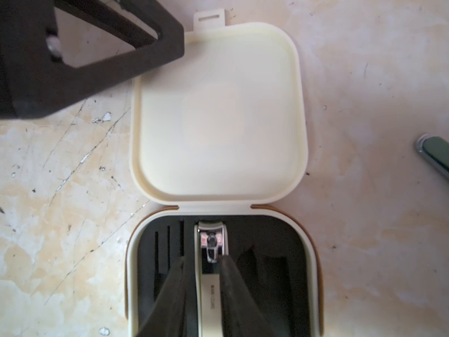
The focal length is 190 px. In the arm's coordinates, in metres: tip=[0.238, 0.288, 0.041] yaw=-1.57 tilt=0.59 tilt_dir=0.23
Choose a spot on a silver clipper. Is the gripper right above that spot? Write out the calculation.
Silver clipper: at (211, 240)
Where the gripper would land: (206, 258)
Gap right in the picture ≈ 0.004 m
Gap up in the picture ≈ 0.010 m
Picture right, in the arm's axes = (cos(yaw), sin(yaw)) = (cos(-1.57), sin(-1.57)) = (0.001, -1.000)
Picture up, in the arm's axes = (-sin(yaw), cos(yaw)) = (1.000, 0.001)
Move = gap right × picture right + gap up × picture up = 0.004 × (0.001, -1.000) + 0.010 × (1.000, 0.001) = (0.010, -0.004) m
Target = tip + move = (0.238, 0.288) + (0.010, -0.004) = (0.248, 0.284) m
Length of the move = √(0.010² + (-0.004)²) = 0.011 m
Lined up (within 0.02 m)? 0.011 < 0.02, so yes
